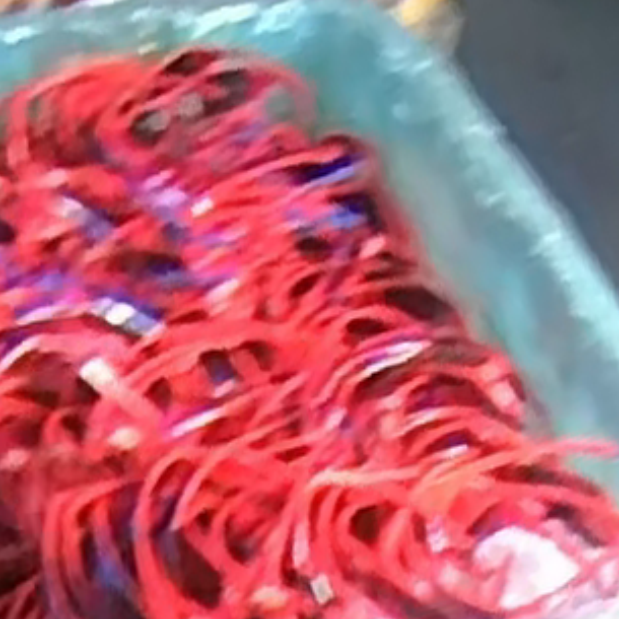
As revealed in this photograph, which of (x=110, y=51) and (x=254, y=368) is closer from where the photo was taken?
(x=254, y=368)

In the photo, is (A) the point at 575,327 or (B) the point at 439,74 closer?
(A) the point at 575,327

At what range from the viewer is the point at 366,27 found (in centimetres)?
123.6

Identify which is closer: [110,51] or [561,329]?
[561,329]

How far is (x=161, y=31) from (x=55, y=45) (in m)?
0.09

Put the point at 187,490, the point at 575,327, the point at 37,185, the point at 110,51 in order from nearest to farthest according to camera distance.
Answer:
the point at 187,490 < the point at 575,327 < the point at 37,185 < the point at 110,51

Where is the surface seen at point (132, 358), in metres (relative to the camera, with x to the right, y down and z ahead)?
(-0.118, 0.033, 1.017)

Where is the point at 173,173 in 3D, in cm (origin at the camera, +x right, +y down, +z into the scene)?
(-10.0, -9.9, 112.7)

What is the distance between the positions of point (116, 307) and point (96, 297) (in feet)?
0.05

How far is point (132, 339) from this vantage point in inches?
40.08

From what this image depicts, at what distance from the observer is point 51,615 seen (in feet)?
2.59

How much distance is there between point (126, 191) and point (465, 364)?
29.0 cm

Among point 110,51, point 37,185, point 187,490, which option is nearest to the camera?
point 187,490

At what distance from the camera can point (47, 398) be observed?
995 millimetres

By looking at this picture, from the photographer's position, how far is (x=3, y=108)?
1.13 metres

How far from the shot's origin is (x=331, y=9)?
126.1 cm

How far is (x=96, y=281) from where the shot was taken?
1.03 metres

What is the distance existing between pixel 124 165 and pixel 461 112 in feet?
0.83

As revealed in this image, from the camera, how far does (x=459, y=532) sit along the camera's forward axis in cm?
89.8

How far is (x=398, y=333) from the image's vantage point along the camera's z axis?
42.41 inches

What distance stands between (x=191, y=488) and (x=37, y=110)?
41.4 centimetres

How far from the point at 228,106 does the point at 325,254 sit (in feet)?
0.62

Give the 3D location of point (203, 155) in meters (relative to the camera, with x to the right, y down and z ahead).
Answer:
(-0.080, -0.116, 1.164)
